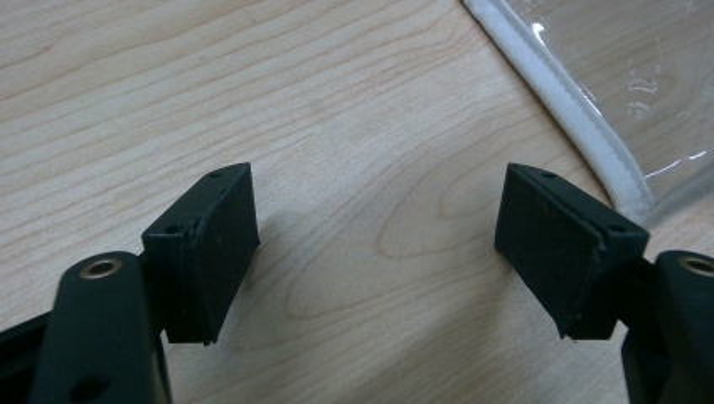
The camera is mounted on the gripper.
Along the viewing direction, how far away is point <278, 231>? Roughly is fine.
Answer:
11 centimeters.
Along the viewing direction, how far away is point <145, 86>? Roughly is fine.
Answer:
13 centimeters.
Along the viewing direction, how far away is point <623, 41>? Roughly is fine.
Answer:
14 centimeters.
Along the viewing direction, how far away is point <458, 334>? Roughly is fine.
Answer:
10 centimeters.
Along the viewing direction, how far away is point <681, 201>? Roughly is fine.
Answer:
11 centimeters.
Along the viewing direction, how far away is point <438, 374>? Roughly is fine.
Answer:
9 centimeters.
